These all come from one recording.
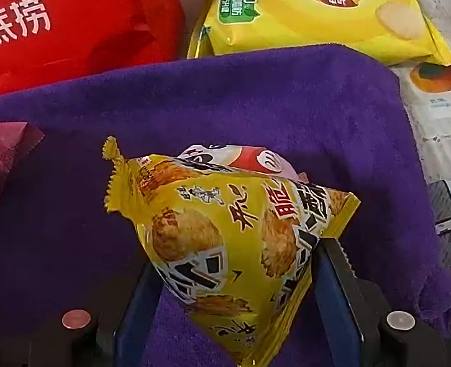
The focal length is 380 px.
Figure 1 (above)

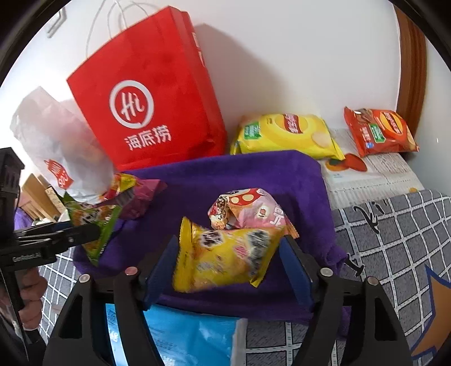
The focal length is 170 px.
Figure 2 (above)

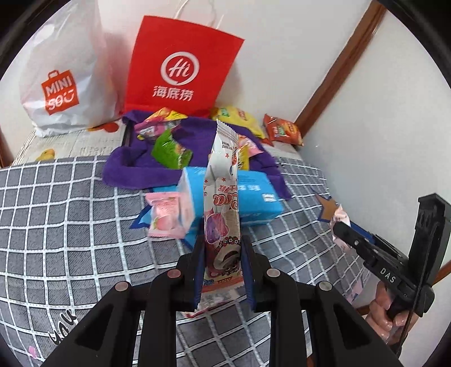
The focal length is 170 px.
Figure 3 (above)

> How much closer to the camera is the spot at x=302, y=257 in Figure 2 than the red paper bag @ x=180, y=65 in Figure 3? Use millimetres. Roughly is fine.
211 millimetres
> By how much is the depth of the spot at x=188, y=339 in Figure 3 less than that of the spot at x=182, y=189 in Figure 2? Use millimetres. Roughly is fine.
120 millimetres
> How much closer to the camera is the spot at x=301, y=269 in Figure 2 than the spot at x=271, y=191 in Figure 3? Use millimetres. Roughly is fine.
216 millimetres
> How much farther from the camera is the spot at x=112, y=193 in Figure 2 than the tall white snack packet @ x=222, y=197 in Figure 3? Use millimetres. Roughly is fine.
102 millimetres
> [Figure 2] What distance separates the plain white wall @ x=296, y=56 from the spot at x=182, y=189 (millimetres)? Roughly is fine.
roughly 318 millimetres
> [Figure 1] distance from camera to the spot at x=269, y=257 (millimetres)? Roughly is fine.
roughly 91 millimetres
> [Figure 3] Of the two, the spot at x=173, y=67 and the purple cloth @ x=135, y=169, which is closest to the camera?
the purple cloth @ x=135, y=169
